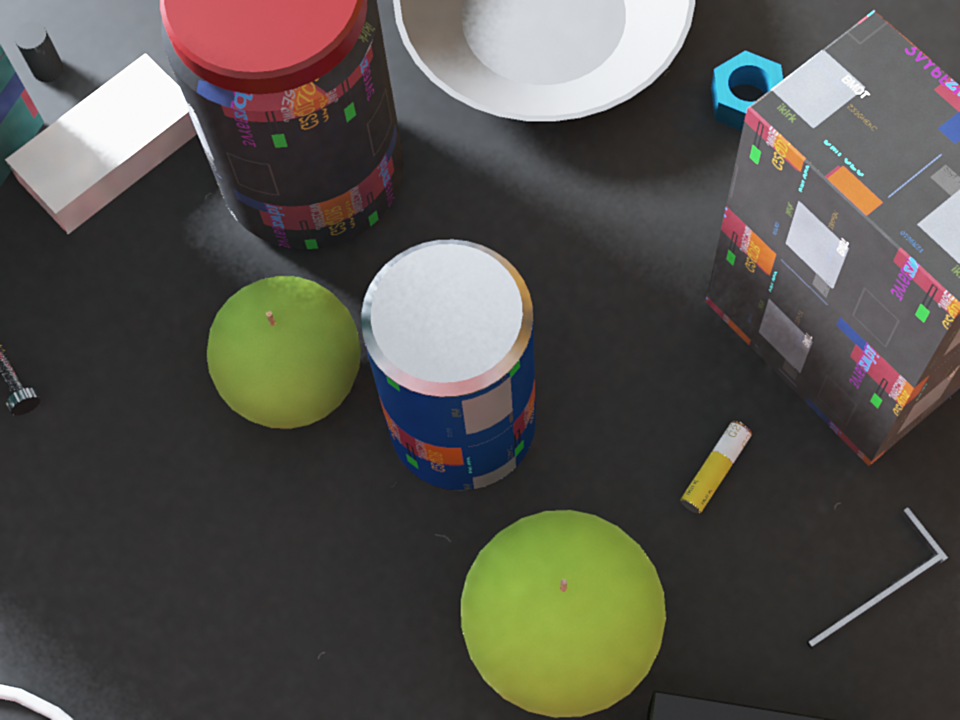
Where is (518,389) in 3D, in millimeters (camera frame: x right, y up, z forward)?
(15, -12, 618)

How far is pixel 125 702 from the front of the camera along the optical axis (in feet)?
2.19

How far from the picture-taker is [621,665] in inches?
23.73

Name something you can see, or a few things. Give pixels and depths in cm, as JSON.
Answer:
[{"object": "hex key", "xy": [890, 588], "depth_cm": 66.8}, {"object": "block", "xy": [104, 144], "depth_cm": 75.0}]

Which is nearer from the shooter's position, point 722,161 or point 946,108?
point 946,108

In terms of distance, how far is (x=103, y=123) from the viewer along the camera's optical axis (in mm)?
754

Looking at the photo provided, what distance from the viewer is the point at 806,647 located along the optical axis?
66.3 cm

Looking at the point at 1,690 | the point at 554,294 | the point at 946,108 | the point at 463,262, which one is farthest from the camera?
the point at 554,294

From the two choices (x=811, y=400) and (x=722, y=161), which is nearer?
(x=811, y=400)

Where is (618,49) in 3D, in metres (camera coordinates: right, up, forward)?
(0.069, 0.154, 0.777)

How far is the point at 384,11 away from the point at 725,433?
28.2 centimetres

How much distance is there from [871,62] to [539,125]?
223 mm

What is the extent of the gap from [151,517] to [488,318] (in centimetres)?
20.1

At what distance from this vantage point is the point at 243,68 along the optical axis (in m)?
0.61

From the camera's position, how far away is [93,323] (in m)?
0.74

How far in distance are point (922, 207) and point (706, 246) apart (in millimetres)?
192

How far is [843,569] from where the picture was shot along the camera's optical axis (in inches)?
26.61

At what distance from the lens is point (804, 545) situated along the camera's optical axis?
26.80 inches
